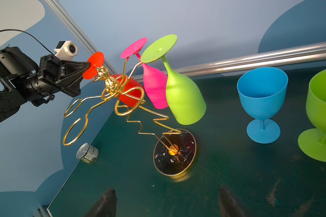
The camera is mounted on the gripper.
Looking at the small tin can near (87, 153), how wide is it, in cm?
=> Something like 9.8cm.
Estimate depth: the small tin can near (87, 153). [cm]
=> Its depth is about 63.6cm.
